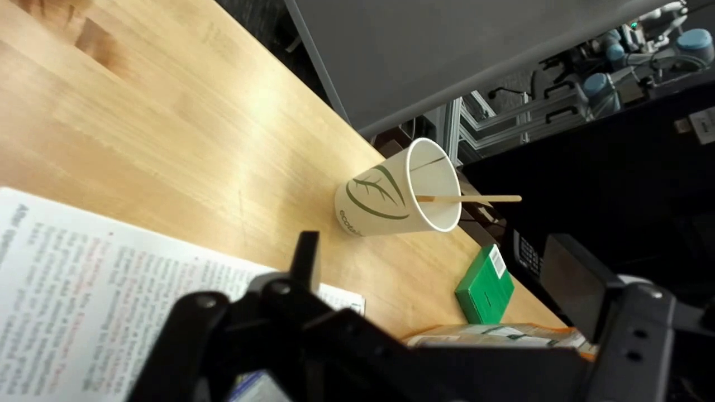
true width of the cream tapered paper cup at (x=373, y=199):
7.4 centimetres
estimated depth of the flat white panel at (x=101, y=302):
25.6 centimetres
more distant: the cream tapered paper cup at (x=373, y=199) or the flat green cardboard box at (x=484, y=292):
The flat green cardboard box
